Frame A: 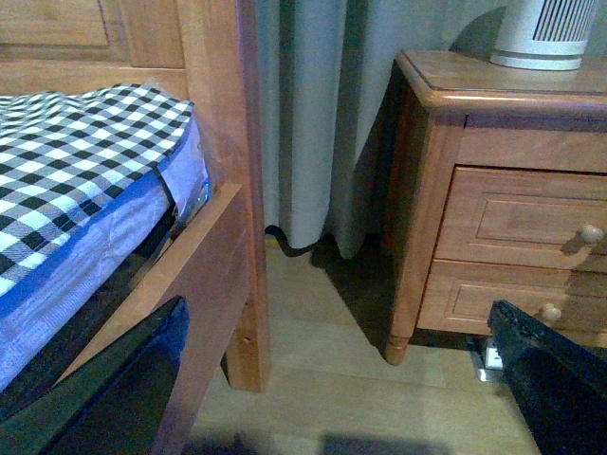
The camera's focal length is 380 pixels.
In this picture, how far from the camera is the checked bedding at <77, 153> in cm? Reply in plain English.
The estimated depth of the checked bedding at <77, 153> from the camera is 25.8 centimetres.
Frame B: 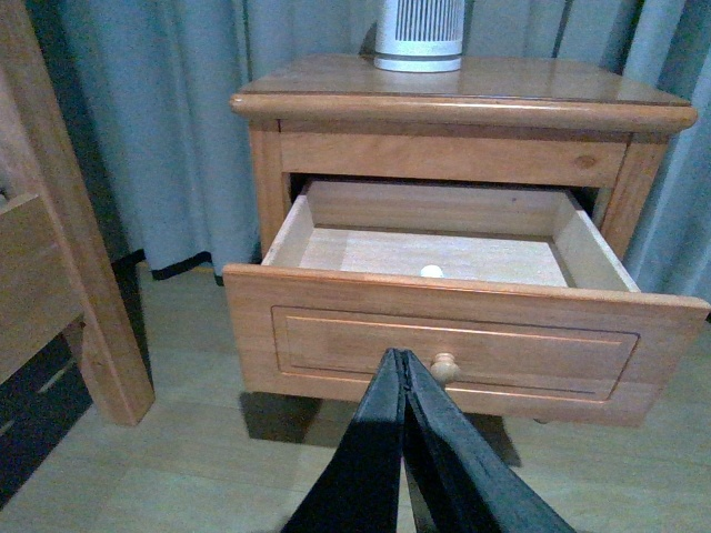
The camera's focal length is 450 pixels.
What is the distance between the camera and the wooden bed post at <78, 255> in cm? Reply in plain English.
The wooden bed post at <78, 255> lies at roughly 51.6 centimetres from the camera.
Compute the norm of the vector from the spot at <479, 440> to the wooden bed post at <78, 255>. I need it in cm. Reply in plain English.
Taking depth into account, the spot at <479, 440> and the wooden bed post at <78, 255> are 56.5 centimetres apart.
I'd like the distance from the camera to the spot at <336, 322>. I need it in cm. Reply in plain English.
In camera coordinates, the spot at <336, 322> has a depth of 36.2 centimetres.
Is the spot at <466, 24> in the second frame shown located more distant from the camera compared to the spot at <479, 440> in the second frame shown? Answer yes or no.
Yes.
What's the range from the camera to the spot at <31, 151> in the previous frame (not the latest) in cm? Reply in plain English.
From the look of it, the spot at <31, 151> in the previous frame (not the latest) is 24.6 centimetres from the camera.
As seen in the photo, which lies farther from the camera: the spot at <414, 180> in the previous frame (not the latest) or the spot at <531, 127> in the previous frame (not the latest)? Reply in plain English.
Of the two, the spot at <414, 180> in the previous frame (not the latest) and the spot at <531, 127> in the previous frame (not the latest), the farther is the spot at <414, 180> in the previous frame (not the latest).
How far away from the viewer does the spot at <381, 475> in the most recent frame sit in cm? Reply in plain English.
The distance between the lens and the spot at <381, 475> in the most recent frame is 6.3 centimetres.
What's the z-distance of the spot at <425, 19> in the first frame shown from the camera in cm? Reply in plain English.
The spot at <425, 19> in the first frame shown appears at a camera distance of 69.4 centimetres.
